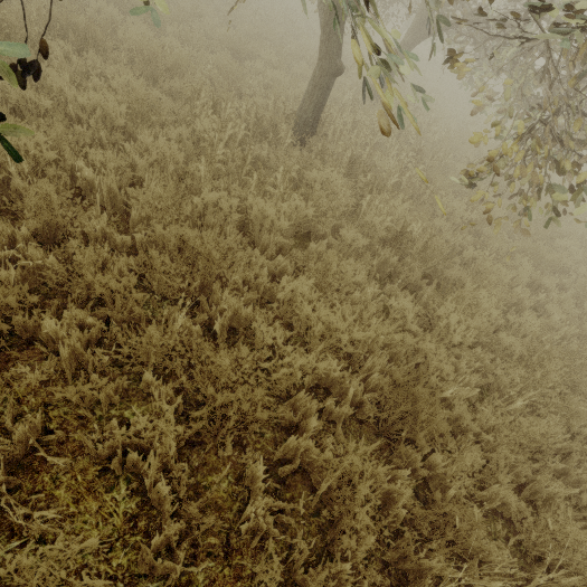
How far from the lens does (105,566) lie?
6.84 feet

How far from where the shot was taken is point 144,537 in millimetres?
2245

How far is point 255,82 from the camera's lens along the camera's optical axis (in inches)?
339

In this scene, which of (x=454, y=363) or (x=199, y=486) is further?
(x=454, y=363)

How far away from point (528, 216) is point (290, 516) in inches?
181

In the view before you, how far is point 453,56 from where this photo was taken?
10.9 feet

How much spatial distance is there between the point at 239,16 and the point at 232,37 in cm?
379

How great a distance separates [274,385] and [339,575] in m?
1.52

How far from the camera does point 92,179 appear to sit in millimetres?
4281

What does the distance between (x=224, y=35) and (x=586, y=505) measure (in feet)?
38.5

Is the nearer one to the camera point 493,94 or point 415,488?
point 415,488

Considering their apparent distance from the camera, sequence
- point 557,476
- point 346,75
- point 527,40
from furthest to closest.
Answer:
1. point 346,75
2. point 557,476
3. point 527,40

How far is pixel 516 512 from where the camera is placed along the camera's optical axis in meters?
3.10

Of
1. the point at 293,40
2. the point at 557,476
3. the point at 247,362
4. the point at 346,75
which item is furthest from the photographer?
the point at 293,40

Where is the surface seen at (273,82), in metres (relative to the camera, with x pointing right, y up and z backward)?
(-0.48, 5.15, -9.19)

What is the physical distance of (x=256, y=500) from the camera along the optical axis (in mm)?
2455

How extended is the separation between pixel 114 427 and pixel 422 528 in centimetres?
243

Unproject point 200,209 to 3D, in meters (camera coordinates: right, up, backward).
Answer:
(-1.10, 0.98, -4.38)

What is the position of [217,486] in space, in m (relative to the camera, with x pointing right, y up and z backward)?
(-0.57, -1.45, -2.60)

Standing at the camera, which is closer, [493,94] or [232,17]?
[493,94]

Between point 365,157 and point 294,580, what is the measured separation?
6.68m

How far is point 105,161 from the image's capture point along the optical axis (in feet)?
14.7

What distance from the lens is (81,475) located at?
7.81 feet
